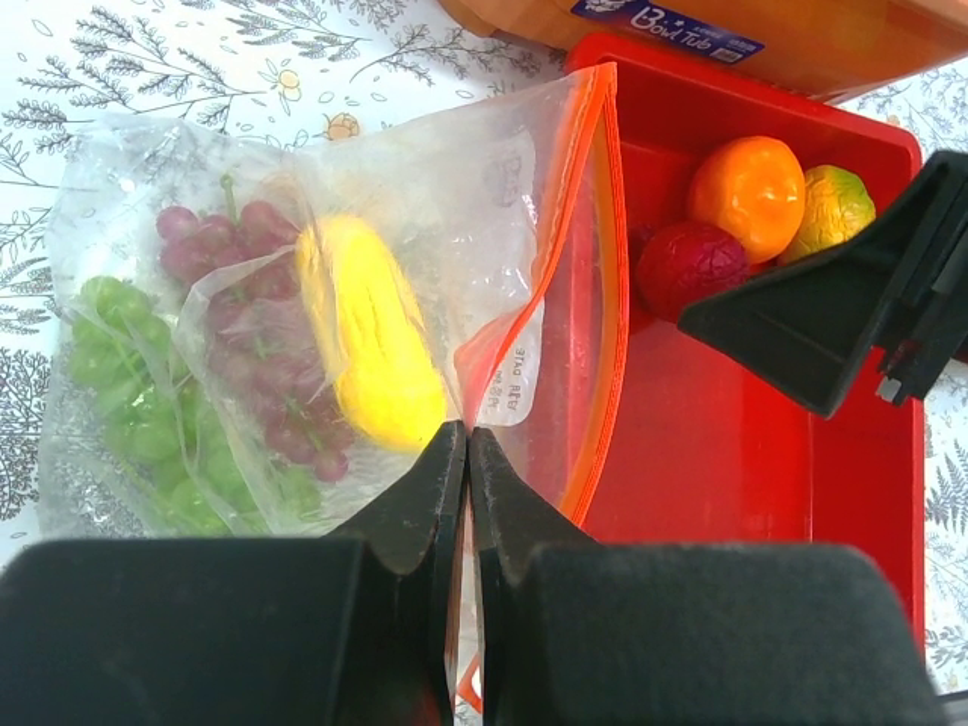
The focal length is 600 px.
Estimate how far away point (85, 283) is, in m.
0.286
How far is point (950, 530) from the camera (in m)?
0.549
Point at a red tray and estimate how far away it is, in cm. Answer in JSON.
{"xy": [717, 460], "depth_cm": 43.1}
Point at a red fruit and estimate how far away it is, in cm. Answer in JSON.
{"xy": [690, 260], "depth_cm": 35.0}
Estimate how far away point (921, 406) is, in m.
0.415
